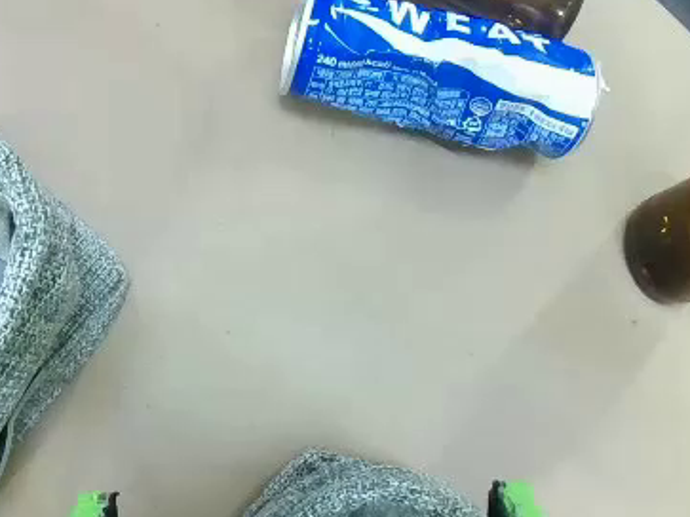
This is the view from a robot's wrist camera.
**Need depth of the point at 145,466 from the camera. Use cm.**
24.6 cm

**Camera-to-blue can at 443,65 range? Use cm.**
25.8 cm

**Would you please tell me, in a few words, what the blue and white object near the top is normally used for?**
Holding a drink

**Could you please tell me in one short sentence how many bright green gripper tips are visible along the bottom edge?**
There are two bright green gripper tips.

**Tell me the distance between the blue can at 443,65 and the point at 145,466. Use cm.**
19.2 cm

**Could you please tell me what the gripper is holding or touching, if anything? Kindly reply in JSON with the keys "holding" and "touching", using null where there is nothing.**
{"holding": null, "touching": null}

